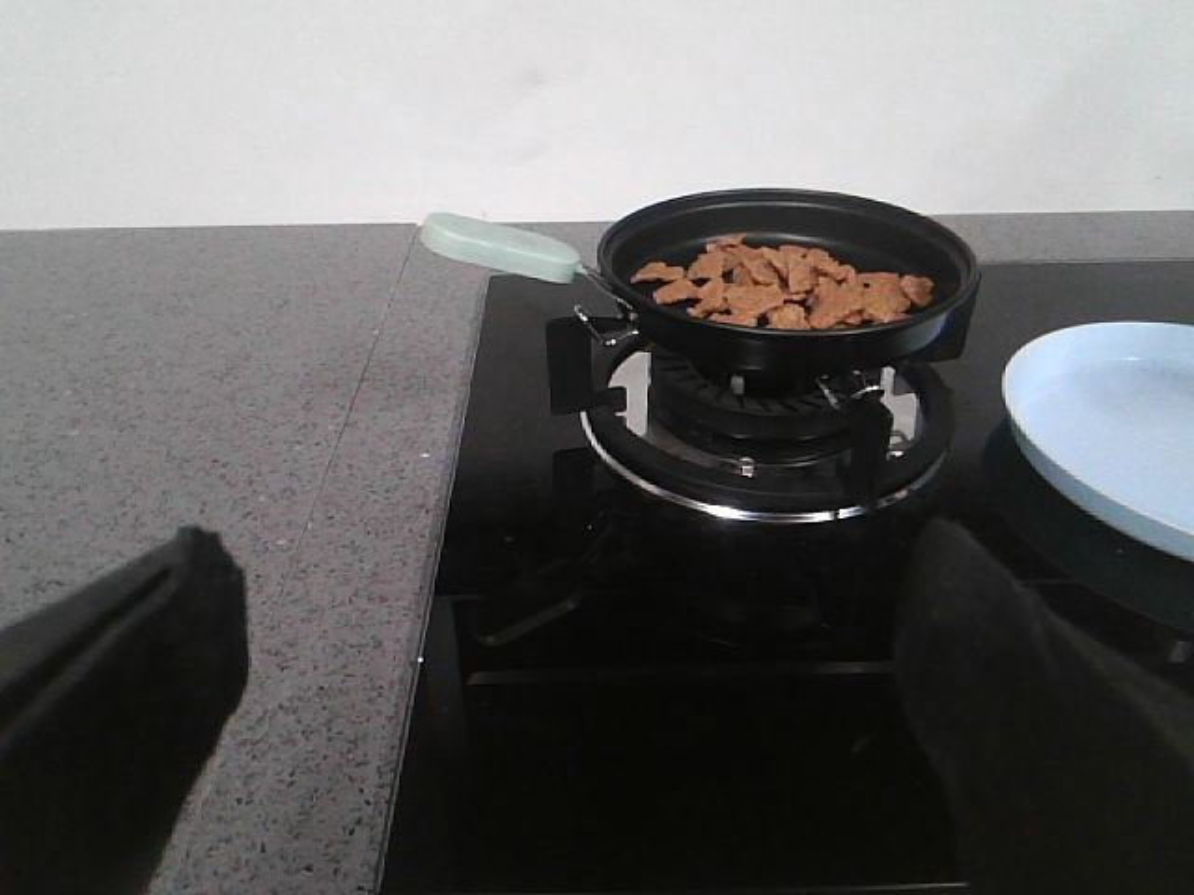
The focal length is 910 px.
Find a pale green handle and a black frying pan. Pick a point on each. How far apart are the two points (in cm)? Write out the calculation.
Pale green handle: pixel (499, 247), depth ≈ 35.8 cm
Black frying pan: pixel (872, 234), depth ≈ 45.7 cm
Gap in the image plane ≈ 17.7 cm
Depth gap = 45.7 - 35.8 = 9.9 cm
Distance = √(gap in the image plane² + depth gap²) = √(17.7² + 9.9²) = 20.3 cm
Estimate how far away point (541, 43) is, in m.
0.616
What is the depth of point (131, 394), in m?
0.483
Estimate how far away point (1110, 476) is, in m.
0.409
